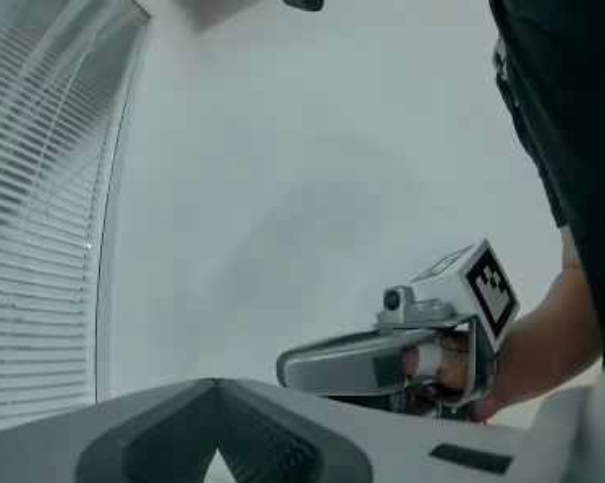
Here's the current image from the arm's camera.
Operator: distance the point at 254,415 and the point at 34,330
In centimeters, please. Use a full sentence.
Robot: The segment joining the point at 254,415 and the point at 34,330 has a length of 45.3 cm.
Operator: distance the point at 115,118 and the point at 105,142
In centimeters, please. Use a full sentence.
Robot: The segment joining the point at 115,118 and the point at 105,142 has a length of 9.5 cm.
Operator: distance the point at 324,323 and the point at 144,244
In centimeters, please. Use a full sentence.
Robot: The segment joining the point at 324,323 and the point at 144,244 has a length of 47.0 cm.
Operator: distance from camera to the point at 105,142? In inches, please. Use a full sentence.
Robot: The range from the camera to the point at 105,142 is 18.0 in.
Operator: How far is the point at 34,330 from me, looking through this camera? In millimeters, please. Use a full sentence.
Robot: In camera coordinates, the point at 34,330 has a depth of 227 mm.
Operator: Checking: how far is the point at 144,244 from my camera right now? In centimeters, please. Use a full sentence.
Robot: The distance from the camera to the point at 144,244 is 52.0 cm.
